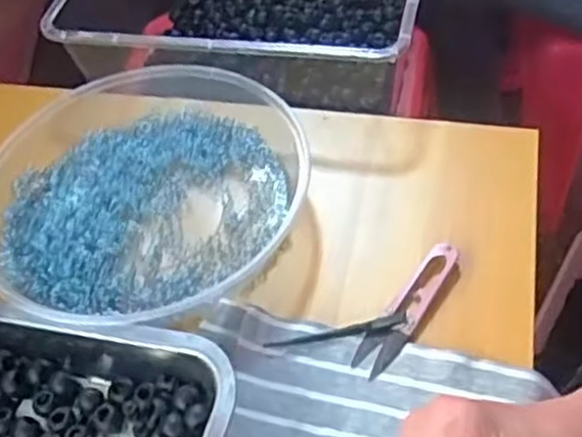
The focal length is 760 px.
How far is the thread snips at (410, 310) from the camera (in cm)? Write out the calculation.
Opposite edges: (448, 244), (352, 368)
Real size ≈ 9.8 cm
Apparent size = √((448 − 352)² + (368 − 244)²) = 157 px
Distance = focal length × real size / apparent size = 760 × 9.8 / 157 = 47.4 cm
